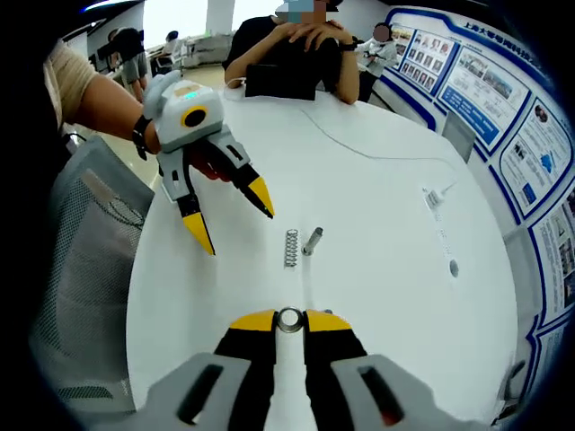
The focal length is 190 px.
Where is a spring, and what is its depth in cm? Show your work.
Position in the image: (290, 258)
Opposite edges: (290, 267), (293, 229)
Size in pixels = √((293 − 290)² + (267 − 229)²) = 38 px
Real size ≈ 5.4 cm
Distance = focal length × real size / size in pixels = 190 × 5.4 / 38 = 27.0 cm
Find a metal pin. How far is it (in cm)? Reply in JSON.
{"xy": [308, 249], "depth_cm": 24.7}
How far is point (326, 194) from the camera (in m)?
0.321
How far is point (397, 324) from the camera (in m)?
0.222
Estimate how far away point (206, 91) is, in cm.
13.4
